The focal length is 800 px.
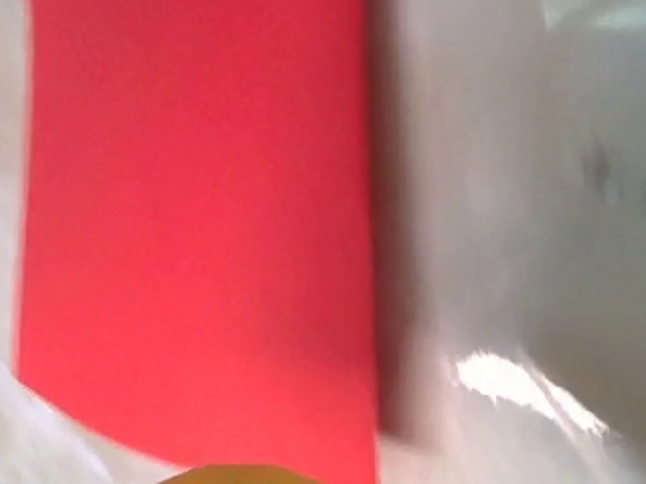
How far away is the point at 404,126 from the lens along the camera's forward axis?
10.7 centimetres

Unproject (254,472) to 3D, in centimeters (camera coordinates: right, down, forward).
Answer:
(-0.8, 2.5, 8.7)

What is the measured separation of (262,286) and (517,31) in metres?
0.06

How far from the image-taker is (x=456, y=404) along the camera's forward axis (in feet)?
0.37

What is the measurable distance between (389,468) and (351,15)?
0.07 meters

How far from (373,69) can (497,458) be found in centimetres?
5.4

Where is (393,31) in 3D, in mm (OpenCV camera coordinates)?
(9, -28, 105)

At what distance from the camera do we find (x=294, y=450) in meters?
0.14

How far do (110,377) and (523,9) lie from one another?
0.12 metres

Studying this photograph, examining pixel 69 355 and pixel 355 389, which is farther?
pixel 69 355

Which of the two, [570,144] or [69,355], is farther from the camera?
[69,355]

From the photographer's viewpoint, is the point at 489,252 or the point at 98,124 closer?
the point at 489,252

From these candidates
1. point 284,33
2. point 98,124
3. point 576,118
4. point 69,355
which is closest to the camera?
point 576,118

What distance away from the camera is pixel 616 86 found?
8.9 centimetres

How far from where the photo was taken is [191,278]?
5.66 inches

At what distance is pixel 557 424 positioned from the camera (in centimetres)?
10.3

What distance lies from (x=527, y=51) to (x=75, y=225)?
0.11 meters

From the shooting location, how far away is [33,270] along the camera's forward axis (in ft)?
0.60

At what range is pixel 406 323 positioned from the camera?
11.5cm

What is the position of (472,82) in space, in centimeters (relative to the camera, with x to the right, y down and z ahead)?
(1.8, -2.0, 10.0)

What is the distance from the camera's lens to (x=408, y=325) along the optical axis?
11.5 cm

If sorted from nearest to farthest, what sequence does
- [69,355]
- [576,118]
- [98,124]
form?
[576,118], [98,124], [69,355]

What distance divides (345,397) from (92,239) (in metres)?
0.07
